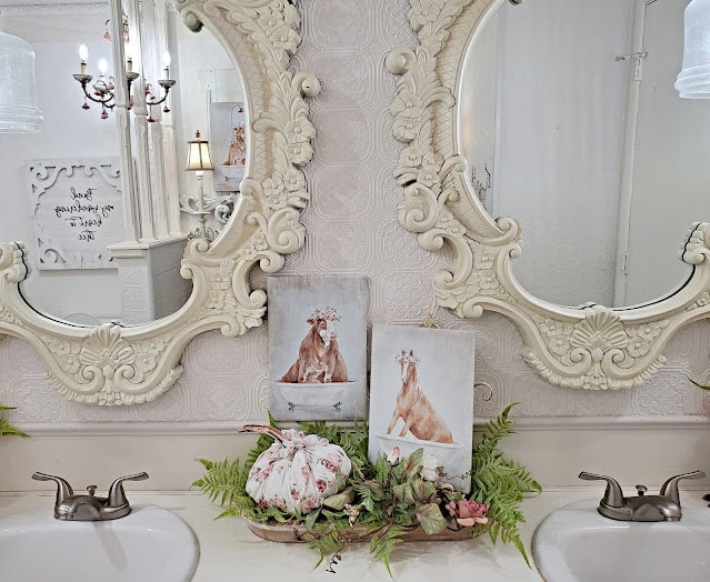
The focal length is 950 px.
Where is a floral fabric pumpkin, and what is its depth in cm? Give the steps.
Pixel: (296, 471)
Endpoints: (249, 474), (351, 467)
Apparent size = √((351 - 249)² + (474 - 467)²) = 102 px
Actual size ≈ 19.6 cm
Depth = focal length · actual size / apparent size = 950 · 19.6 / 102 = 182.5 cm
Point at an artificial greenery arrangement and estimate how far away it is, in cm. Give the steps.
Pixel: (389, 494)
Endpoints: (192, 484), (539, 491)
Apparent size = √((539 - 192)² + (491 - 484)²) = 347 px
Actual size ≈ 66.3 cm
Depth = focal length · actual size / apparent size = 950 · 66.3 / 347 = 181.5 cm
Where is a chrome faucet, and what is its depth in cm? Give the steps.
Pixel: (90, 501)
Endpoints: (32, 478), (127, 500)
Apparent size = √((127 - 32)² + (500 - 478)²) = 98 px
Actual size ≈ 19.3 cm
Depth = focal length · actual size / apparent size = 950 · 19.3 / 98 = 187.1 cm
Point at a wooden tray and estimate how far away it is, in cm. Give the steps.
Pixel: (298, 533)
Endpoints: (249, 529), (471, 538)
Apparent size = √((471 - 249)² + (538 - 529)²) = 222 px
Actual size ≈ 42.4 cm
Depth = focal length · actual size / apparent size = 950 · 42.4 / 222 = 181.4 cm
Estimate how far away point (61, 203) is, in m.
1.935
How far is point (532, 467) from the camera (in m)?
2.034
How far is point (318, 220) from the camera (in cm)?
194.2
